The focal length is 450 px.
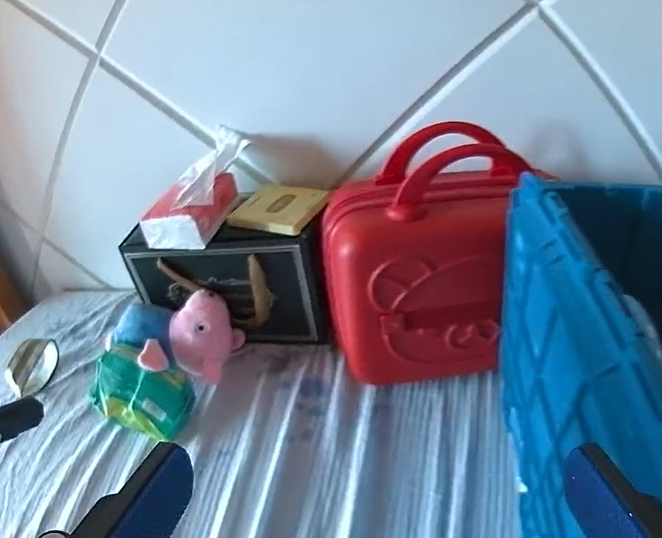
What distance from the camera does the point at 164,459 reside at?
0.317 ft

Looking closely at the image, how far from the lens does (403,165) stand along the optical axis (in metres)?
0.483

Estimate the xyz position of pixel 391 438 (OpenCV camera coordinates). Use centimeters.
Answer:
(6.8, 19.6, 49.6)

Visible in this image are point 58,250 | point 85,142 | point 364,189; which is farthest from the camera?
point 58,250

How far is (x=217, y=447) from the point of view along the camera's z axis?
0.516 metres

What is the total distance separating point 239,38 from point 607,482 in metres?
0.594

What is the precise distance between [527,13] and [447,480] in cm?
54.4

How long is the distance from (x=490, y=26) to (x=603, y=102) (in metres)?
0.171

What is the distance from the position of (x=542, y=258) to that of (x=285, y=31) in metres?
0.422

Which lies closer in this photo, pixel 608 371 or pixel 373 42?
pixel 608 371

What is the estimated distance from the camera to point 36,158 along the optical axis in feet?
2.276

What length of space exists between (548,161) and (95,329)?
0.783m

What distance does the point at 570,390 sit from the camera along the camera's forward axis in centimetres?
22.0

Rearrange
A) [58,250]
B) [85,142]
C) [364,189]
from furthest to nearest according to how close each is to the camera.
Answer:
[58,250], [85,142], [364,189]

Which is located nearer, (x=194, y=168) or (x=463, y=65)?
(x=463, y=65)

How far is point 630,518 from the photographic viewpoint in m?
0.065

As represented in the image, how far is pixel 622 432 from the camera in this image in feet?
0.539

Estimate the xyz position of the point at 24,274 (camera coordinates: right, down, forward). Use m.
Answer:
(-0.729, -0.007, 0.894)

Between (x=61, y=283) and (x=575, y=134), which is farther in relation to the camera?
(x=61, y=283)

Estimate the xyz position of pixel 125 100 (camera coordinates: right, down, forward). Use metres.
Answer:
(-0.314, -0.259, 0.603)

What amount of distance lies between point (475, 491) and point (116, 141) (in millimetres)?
705

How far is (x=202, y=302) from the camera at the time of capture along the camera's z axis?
0.585 metres

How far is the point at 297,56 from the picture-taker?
52.7cm
